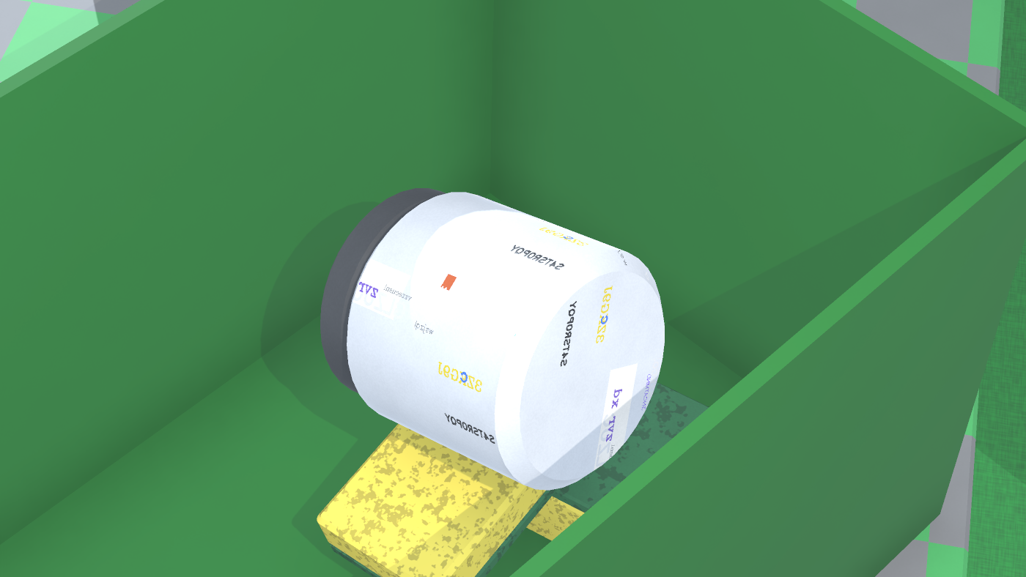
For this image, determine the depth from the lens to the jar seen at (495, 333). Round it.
roughly 70 cm
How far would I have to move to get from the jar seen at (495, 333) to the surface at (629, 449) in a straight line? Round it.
roughly 14 cm
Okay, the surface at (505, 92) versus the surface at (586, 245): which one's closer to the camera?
the surface at (586, 245)
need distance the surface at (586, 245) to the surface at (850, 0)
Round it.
roughly 39 cm
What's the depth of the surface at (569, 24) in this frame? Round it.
roughly 84 cm
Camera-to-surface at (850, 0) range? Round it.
roughly 106 cm
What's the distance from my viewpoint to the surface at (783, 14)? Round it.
roughly 74 cm
